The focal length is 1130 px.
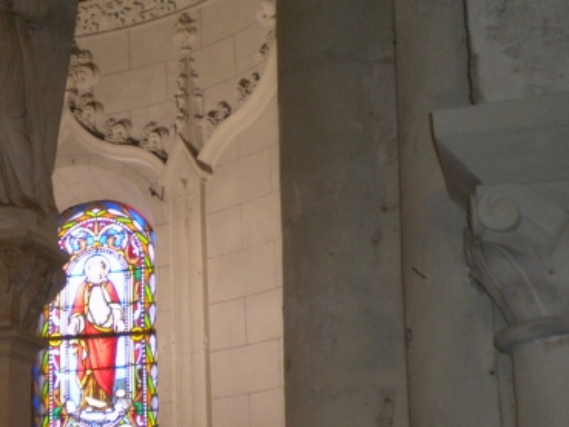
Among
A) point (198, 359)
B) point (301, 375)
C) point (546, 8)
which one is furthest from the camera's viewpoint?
point (198, 359)

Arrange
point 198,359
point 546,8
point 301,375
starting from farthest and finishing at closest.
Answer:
point 198,359
point 301,375
point 546,8

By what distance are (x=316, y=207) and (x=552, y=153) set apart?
3.13ft

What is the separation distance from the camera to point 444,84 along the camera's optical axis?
115 inches

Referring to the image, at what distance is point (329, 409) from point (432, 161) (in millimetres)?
706

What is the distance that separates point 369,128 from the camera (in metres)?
3.25

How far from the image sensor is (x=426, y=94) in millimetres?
2924

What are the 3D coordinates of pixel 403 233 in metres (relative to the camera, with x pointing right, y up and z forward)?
(0.30, -0.05, 2.89)

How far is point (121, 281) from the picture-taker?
9396 millimetres

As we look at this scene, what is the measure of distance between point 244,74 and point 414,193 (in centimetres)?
592

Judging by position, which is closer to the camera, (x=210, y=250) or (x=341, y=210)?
(x=341, y=210)

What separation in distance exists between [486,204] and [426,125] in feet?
1.84

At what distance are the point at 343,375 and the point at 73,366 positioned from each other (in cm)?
661

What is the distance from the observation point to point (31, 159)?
472cm

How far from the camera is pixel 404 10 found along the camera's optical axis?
3078 mm

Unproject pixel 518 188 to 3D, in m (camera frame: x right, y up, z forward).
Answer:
(0.48, 0.05, 2.36)

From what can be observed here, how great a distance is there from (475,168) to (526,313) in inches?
12.6

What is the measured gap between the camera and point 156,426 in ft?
28.9

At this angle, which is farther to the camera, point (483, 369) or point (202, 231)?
point (202, 231)

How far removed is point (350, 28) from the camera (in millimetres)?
3360

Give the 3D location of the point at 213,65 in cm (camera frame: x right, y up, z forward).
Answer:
(-56, 117, 896)

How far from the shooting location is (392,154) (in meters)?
3.21

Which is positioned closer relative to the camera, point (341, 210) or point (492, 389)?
point (492, 389)
